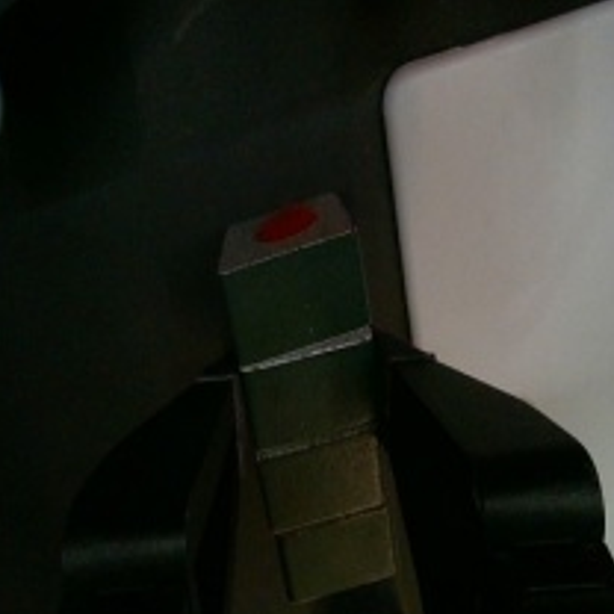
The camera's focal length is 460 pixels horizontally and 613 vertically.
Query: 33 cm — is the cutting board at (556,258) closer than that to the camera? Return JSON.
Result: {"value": true}
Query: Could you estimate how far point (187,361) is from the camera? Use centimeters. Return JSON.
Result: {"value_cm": 15.0}
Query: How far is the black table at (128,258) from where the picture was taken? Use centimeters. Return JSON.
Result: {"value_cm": 13.9}
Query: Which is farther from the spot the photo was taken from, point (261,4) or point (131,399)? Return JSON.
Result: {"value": "point (131,399)"}
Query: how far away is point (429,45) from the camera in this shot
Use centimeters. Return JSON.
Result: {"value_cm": 12.4}
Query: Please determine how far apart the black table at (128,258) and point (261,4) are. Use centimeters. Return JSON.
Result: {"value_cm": 6.7}
